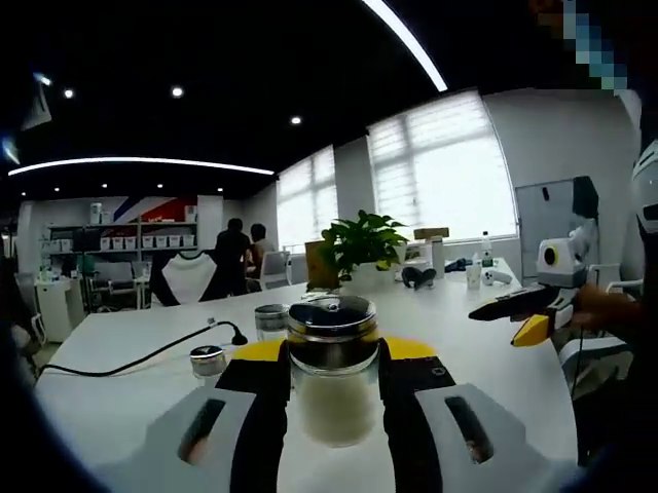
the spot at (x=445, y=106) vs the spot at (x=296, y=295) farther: spot at (x=445, y=106)
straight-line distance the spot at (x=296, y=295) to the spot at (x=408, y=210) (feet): 6.3
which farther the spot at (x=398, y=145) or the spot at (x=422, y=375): spot at (x=398, y=145)
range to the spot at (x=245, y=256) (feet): 7.9
